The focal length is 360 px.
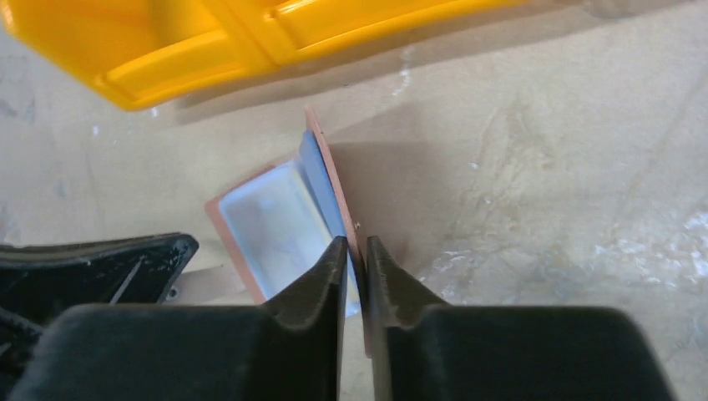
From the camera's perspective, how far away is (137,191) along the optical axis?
0.285 m

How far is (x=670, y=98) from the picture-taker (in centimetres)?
14.6

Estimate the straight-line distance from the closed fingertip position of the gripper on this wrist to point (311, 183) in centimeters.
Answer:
6.9

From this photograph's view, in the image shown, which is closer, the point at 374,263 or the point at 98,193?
the point at 374,263

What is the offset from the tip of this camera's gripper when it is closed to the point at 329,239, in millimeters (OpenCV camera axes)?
(-17, 4, 67)

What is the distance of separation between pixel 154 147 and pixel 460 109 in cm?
22.1

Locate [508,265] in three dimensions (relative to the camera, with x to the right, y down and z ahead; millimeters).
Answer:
(76, 30, 187)

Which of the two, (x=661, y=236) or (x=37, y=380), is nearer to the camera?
(x=37, y=380)

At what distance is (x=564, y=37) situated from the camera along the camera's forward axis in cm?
15.5

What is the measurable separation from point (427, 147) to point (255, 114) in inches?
4.35

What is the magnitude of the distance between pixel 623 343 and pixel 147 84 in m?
0.239

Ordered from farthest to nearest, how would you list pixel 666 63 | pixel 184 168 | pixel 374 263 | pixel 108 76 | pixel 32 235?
pixel 32 235 → pixel 184 168 → pixel 108 76 → pixel 666 63 → pixel 374 263

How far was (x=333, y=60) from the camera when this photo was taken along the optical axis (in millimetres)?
198

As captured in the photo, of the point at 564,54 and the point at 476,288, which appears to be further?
the point at 476,288

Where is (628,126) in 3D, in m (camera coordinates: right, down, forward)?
(0.114, -0.034, 0.153)

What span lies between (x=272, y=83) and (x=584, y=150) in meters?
0.169

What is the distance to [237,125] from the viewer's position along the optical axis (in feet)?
0.763

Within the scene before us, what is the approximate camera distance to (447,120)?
0.596ft

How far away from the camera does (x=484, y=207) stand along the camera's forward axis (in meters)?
0.185

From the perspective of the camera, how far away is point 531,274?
18.3 centimetres

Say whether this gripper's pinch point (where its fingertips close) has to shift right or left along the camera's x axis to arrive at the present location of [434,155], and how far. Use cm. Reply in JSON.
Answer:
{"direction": "right", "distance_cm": 4.0}

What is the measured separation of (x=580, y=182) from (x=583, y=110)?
1.26 inches

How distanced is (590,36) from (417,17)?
0.075 m

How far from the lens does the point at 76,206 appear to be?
12.68 inches

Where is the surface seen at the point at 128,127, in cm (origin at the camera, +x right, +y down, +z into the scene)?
(-17.6, -6.0, 27.2)

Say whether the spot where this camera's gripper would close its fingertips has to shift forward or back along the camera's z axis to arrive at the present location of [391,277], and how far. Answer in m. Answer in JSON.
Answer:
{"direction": "back", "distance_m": 0.051}

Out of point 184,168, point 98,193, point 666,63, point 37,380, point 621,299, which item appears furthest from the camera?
point 98,193
